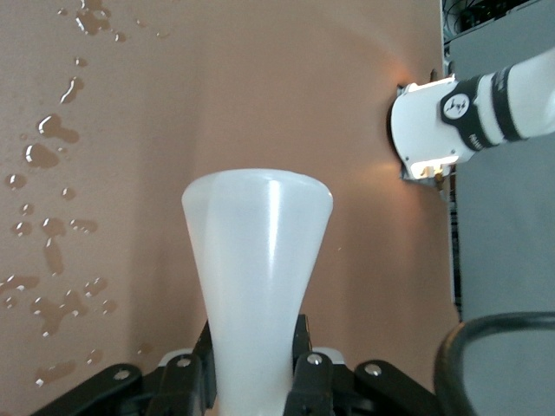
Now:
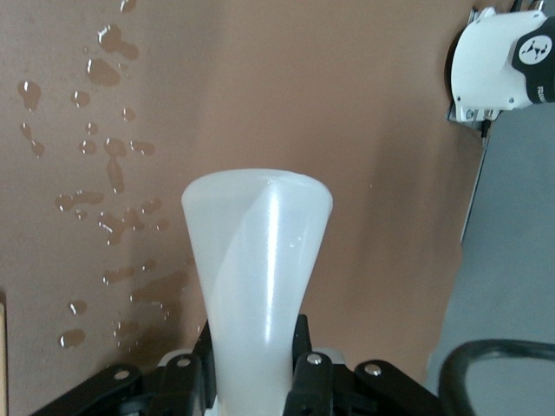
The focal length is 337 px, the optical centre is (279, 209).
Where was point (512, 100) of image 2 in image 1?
[453, 152]
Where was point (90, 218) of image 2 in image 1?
[22, 306]
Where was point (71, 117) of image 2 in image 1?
[5, 199]
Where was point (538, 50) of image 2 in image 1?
[459, 106]
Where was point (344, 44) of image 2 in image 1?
[285, 119]
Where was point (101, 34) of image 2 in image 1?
[41, 123]
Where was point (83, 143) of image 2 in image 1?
[18, 225]
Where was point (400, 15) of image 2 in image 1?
[332, 93]
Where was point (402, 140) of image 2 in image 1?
[362, 201]
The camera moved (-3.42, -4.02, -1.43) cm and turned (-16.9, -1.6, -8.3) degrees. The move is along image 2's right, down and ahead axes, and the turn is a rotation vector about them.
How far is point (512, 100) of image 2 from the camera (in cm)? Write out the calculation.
Same point in image 1: (453, 152)
Lens distortion: small
Without the rotation = (453, 152) rotated by (16.9, 1.6, 8.3) degrees = (496, 70)
Shift in y = 70 − 100 = -30 px
Pixels from centre = 70 − 209 = -139 px
Depth = (focal length × move down − pixels from centre × move ahead) ÷ shift = (337 × (-4.02) − (-139) × (-1.43)) ÷ (-30) = (-1354.74 − 198.77) ÷ (-30) = -1553.51 ÷ (-30) = 51.8 cm
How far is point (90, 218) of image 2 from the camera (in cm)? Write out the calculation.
Same point in image 1: (22, 306)
Lens distortion: small
Without the rotation = (22, 306) rotated by (16.9, 1.6, 8.3) degrees = (39, 168)
Shift in x = 39 − 90 = -51 px
Pixels from centre = 39 − 279 = -240 px
Depth = (focal length × move right − pixels from centre × move ahead) ÷ shift = (337 × (-3.42) − (-240) × (-1.43)) ÷ (-51) = (-1152.54 − 343.2) ÷ (-51) = -1495.74 ÷ (-51) = 29.3 cm
